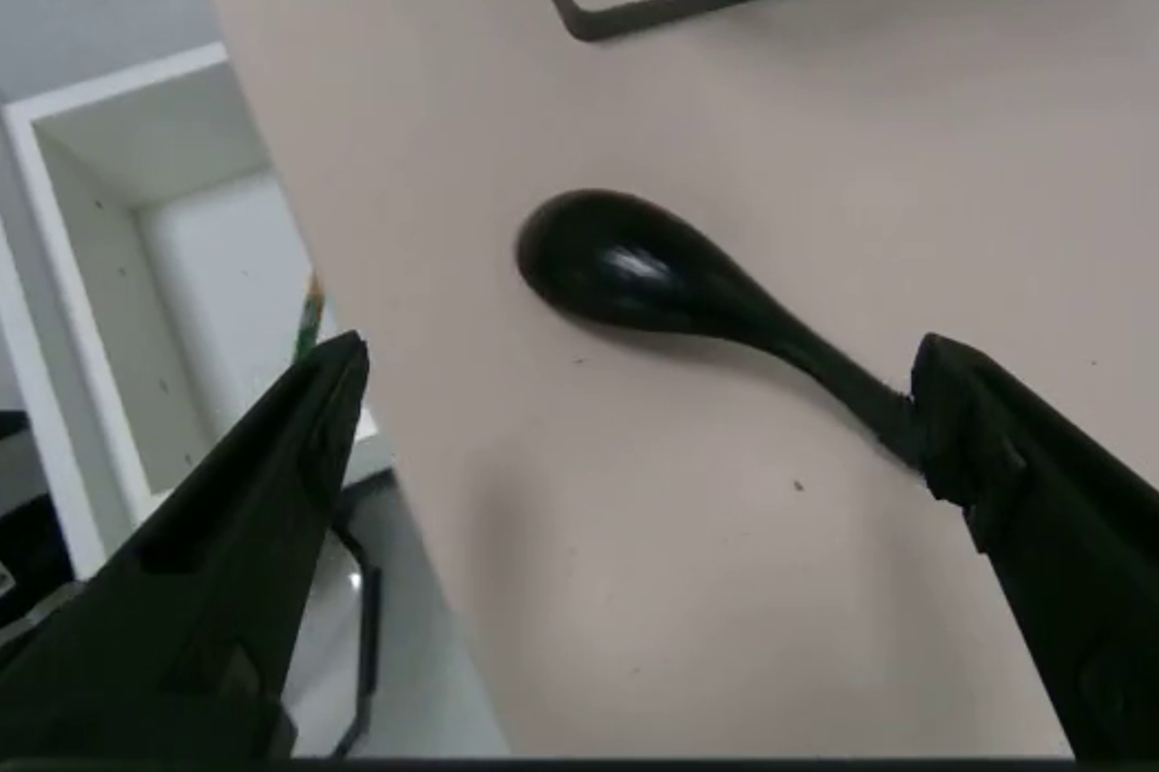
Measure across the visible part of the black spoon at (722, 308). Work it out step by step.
True size ~ 10.7 cm
Edges: (528, 222), (875, 376)
Size in the image = sqrt((875 - 528)**2 + (376 - 222)**2) = 380 px
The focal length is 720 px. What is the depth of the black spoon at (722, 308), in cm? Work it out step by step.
Distance = focal length * true size / size in the image = 720 * 10.7 / 380 = 20.3 cm
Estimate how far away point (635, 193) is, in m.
0.222
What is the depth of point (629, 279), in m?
0.191
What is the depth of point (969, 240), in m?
0.229
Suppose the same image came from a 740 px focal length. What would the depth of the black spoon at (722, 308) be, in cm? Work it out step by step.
Distance = focal length * true size / size in the image = 740 * 10.7 / 380 = 20.8 cm
